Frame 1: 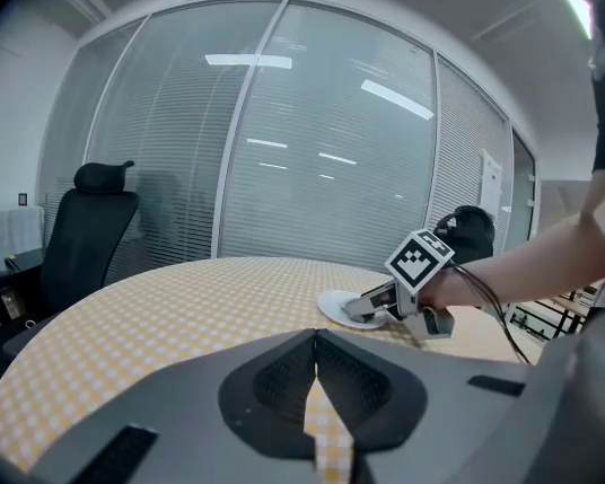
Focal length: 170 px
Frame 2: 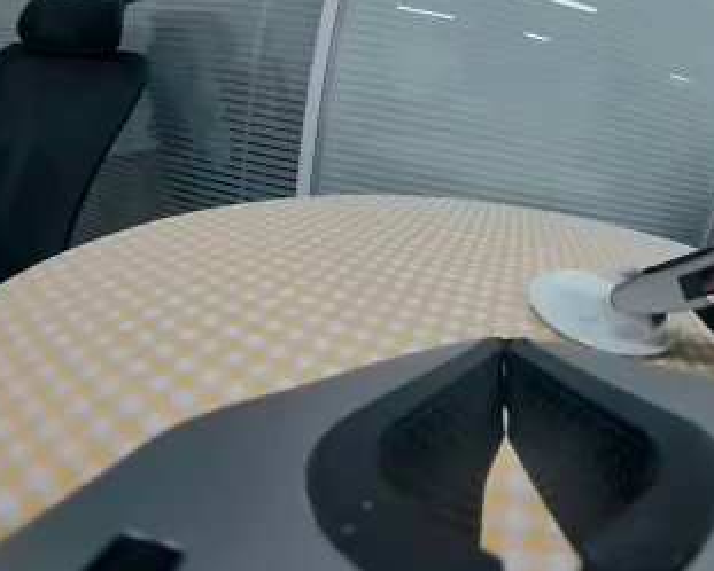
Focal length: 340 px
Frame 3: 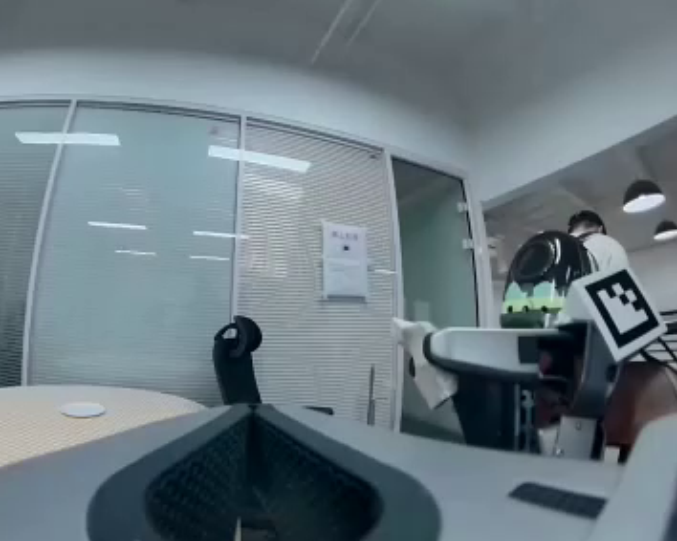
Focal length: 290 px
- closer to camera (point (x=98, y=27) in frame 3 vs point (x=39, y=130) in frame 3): Point (x=39, y=130) in frame 3
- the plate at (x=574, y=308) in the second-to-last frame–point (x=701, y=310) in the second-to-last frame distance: 11.3cm
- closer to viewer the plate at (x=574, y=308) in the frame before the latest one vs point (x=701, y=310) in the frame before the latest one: Point (x=701, y=310) in the frame before the latest one
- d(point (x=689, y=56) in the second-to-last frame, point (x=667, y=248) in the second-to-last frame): 51.5cm
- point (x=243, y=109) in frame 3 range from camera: 163.0cm
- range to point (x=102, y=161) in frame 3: 116.1cm
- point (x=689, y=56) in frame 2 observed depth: 42.0cm
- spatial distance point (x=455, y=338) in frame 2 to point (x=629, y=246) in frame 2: 41.4cm
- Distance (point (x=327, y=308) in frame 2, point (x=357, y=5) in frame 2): 66.5cm
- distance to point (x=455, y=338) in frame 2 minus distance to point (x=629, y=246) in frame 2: -18.1cm
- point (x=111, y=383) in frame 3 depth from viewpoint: 105.9cm
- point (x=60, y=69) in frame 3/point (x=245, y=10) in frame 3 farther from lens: Point (x=245, y=10) in frame 3
